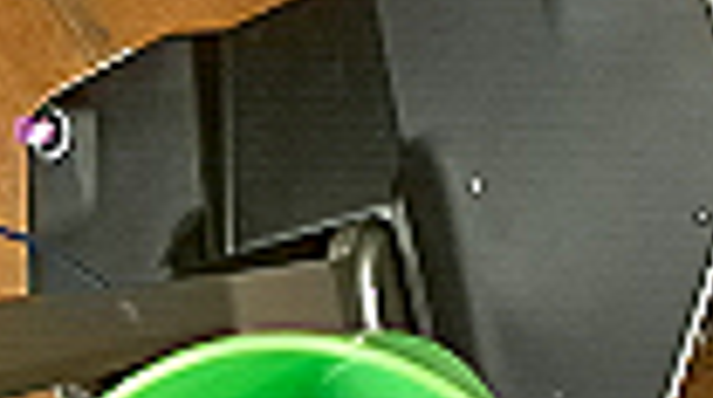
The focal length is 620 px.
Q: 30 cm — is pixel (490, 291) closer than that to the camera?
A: No
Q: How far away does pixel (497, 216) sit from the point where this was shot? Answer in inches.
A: About 16.3 in
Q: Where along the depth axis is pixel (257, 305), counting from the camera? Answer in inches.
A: About 12.3 in
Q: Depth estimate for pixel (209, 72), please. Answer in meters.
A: About 0.598 m
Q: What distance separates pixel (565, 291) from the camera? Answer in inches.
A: About 15.1 in
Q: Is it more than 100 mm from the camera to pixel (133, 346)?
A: Yes
